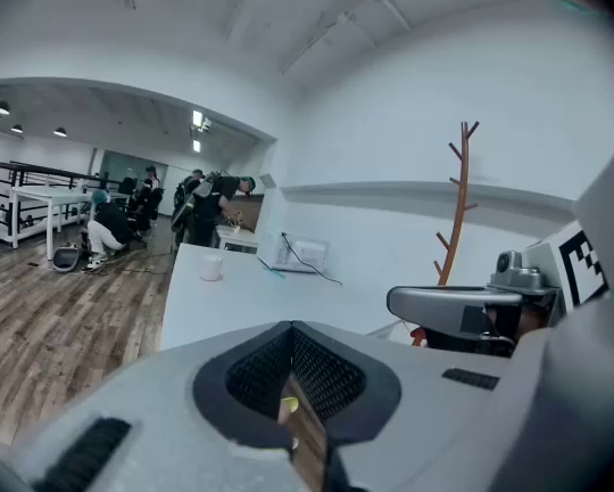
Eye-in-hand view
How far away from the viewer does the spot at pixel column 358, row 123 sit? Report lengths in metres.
From the lens, the spot at pixel column 358, row 123 is about 1.27m away.
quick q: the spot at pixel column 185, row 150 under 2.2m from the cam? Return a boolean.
False
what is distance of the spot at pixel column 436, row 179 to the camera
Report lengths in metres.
Seen from the camera, the spot at pixel column 436, row 179 lies at a depth of 0.79m.
